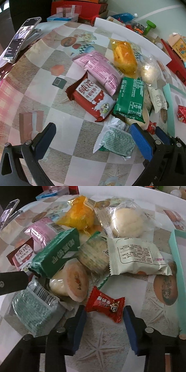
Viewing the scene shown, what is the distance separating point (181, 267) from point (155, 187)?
1.643 ft

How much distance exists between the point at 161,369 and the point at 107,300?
0.09 m

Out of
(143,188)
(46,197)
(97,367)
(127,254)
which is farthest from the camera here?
(46,197)

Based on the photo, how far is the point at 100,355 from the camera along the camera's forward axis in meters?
0.10

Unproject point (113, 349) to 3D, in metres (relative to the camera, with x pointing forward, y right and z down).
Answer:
(0.106, 0.021, 0.076)

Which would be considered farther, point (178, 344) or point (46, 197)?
point (46, 197)

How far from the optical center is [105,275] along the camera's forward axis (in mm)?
140

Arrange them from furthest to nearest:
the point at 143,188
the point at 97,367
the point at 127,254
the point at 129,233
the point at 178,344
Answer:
the point at 143,188 → the point at 129,233 → the point at 127,254 → the point at 97,367 → the point at 178,344

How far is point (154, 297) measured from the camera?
128mm

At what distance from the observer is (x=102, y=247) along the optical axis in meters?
0.15

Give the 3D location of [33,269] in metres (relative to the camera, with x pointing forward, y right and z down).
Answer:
(0.131, -0.074, -0.011)

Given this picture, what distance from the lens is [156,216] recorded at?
0.21 m

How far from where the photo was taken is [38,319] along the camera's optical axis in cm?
10.5

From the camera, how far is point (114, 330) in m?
0.12

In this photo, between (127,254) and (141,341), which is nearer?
(141,341)

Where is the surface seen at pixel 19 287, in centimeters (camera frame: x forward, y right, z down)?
(9.4, -7.0, 0.8)

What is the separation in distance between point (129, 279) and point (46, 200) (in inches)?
15.31

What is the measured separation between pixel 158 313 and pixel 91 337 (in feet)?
0.27

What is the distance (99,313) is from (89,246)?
87 millimetres

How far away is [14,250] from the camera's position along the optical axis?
0.556 feet

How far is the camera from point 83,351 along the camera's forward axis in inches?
4.29

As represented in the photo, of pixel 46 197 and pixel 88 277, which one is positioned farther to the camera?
pixel 46 197

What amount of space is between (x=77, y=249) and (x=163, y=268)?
115 millimetres
